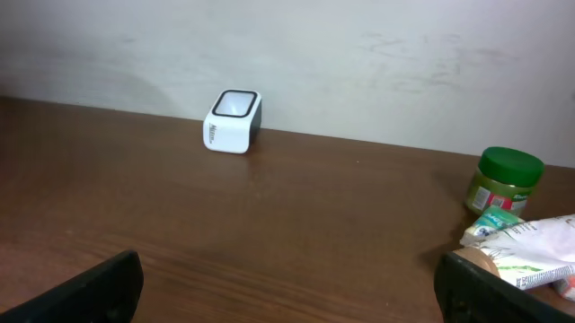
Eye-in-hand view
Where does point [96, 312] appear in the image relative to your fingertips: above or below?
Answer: Point [96, 312] appears below the fingertips in the image.
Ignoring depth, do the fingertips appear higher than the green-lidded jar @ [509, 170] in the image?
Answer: No.
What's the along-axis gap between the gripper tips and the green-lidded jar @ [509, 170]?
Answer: The green-lidded jar @ [509, 170]: 25.0 cm.
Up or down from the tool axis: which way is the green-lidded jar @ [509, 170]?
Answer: You'd move down.
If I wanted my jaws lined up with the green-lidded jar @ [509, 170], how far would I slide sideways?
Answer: For the green-lidded jar @ [509, 170]: 27.6 cm right.
